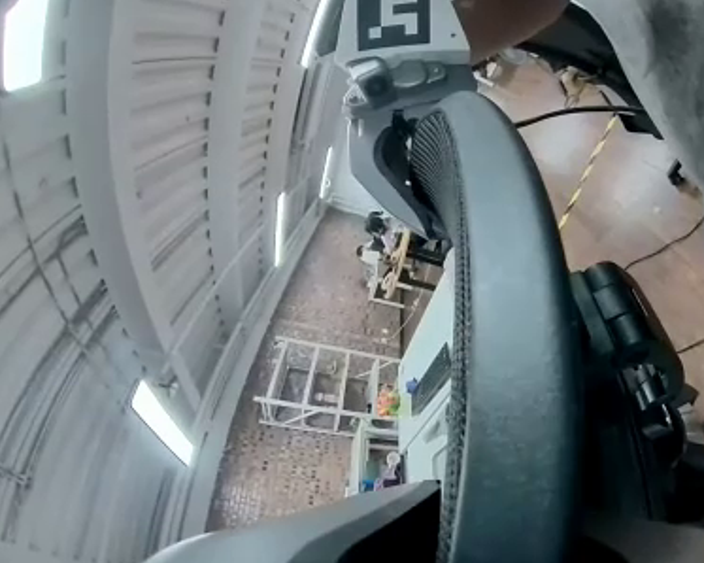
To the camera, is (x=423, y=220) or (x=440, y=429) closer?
(x=423, y=220)

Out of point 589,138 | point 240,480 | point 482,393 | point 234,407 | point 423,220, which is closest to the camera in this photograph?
point 482,393

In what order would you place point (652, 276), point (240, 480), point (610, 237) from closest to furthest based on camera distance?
point (652, 276) < point (610, 237) < point (240, 480)

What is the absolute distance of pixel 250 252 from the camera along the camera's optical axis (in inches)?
175.96

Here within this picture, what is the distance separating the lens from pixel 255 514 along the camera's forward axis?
2.480 m

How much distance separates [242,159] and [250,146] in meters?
0.225

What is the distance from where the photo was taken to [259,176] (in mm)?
4346

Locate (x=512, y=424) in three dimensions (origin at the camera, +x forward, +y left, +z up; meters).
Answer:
(0.052, -0.036, -0.032)

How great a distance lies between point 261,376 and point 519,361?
4072 mm

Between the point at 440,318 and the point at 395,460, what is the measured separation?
0.794 meters

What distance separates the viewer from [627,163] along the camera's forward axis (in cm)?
102.9

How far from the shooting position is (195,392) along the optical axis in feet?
9.281

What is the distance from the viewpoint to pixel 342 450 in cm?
308.7

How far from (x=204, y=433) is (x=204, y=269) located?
184.0 cm

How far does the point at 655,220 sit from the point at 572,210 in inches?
25.47

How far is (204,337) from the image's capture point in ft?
11.881

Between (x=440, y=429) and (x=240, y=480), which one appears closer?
(x=440, y=429)

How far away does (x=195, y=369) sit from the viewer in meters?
3.418

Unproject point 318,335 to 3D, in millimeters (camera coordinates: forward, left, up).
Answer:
(4451, 536, -806)

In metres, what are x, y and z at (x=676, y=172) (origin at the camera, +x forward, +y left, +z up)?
(0.667, -1.205, 0.544)

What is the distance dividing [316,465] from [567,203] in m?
3.525

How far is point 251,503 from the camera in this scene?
2.567 meters

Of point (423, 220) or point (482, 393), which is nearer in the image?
point (482, 393)
